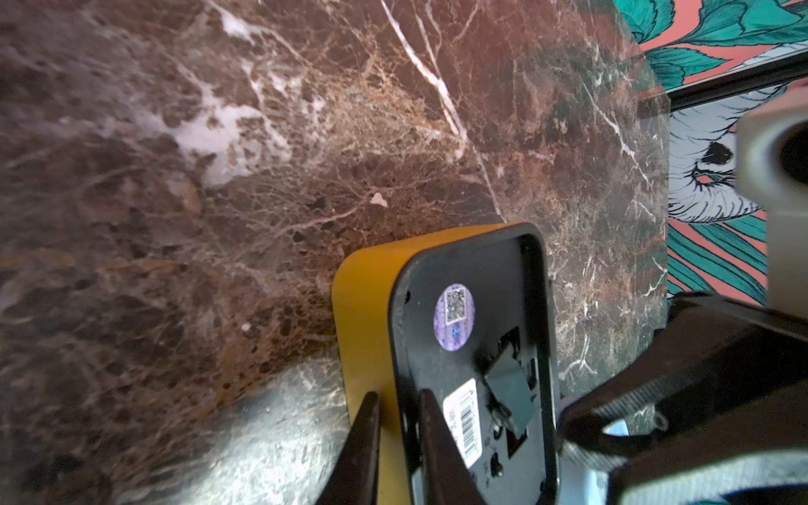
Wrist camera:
1. Relative to the photo, should the round purple sticker be pushed down or up so it arrives at the white barcode label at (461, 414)?
down
2. Is the white barcode label currently positioned left of the claw?
no
3. Looking at this wrist camera image, in which direction, left or right, would the round purple sticker have to be shifted to sit in line with the gripper?
left
